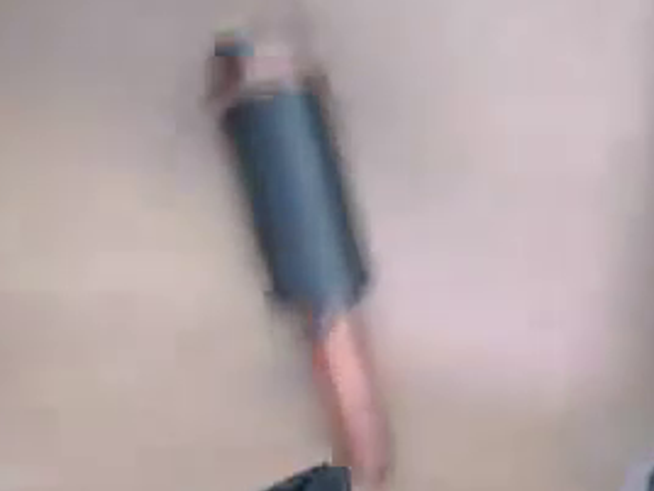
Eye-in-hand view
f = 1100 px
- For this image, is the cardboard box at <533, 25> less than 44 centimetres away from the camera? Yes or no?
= yes
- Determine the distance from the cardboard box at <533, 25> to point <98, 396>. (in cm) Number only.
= 9.6
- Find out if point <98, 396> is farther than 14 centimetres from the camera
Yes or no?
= yes
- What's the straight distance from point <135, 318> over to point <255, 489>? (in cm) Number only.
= 3.6
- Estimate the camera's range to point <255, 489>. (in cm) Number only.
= 18.0
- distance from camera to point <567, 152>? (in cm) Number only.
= 18.0
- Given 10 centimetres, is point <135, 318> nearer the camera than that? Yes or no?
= no
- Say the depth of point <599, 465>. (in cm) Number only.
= 18.5
